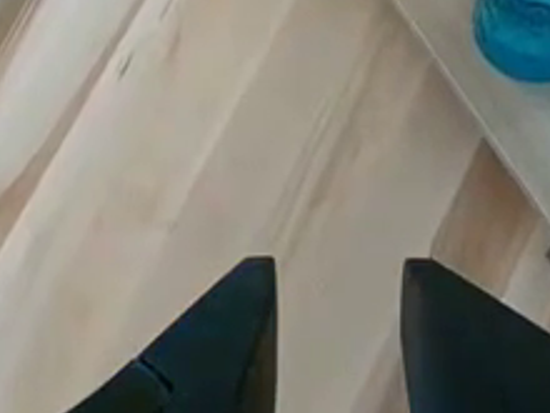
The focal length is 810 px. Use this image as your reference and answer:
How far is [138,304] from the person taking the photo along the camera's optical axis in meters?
0.455

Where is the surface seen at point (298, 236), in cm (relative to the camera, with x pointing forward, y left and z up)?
(44.7, -1.3, -1.6)

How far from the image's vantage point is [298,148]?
45.8 cm

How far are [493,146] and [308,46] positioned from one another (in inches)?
5.20

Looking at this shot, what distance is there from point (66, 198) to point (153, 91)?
0.082m

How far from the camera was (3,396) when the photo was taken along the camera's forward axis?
45.8cm

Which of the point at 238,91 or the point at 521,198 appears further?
the point at 238,91

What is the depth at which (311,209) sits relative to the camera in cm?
45.0

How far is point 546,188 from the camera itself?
384mm

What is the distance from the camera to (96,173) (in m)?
0.478

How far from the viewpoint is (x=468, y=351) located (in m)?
0.081

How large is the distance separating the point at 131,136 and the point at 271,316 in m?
0.401

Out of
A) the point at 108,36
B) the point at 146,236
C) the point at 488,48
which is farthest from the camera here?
the point at 108,36

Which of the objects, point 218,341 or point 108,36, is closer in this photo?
point 218,341

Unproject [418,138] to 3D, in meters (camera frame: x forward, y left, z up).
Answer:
(0.447, -0.079, 0.038)

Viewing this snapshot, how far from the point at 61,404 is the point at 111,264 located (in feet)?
0.264

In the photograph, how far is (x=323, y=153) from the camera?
0.455 metres

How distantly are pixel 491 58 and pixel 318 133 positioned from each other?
10.8 centimetres

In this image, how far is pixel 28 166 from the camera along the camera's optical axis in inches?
19.16

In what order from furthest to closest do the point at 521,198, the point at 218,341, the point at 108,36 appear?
1. the point at 108,36
2. the point at 521,198
3. the point at 218,341

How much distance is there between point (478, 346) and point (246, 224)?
37.7 cm

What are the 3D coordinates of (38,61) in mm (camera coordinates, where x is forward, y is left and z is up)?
(502, 148, 91)

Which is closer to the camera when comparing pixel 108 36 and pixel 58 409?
pixel 58 409
